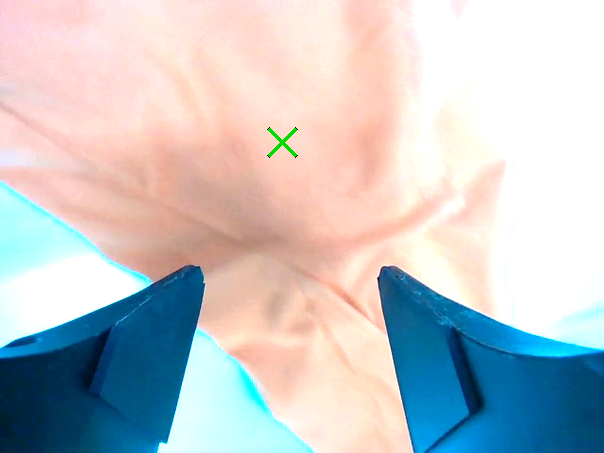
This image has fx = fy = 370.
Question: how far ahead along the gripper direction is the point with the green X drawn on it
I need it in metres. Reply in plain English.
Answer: Moving straight along its axis, the tool tip reaches the level of the point with the green X drawn on it after 0.054 metres.

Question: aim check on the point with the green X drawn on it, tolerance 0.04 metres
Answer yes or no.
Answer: Yes

